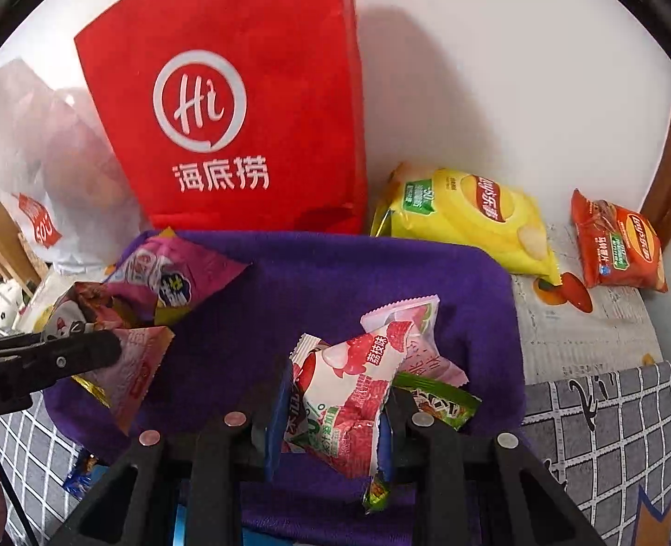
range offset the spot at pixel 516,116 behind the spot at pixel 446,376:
7.8 cm.
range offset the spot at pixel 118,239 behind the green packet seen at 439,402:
11.9 cm.
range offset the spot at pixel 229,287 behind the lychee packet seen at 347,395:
14.4 cm.
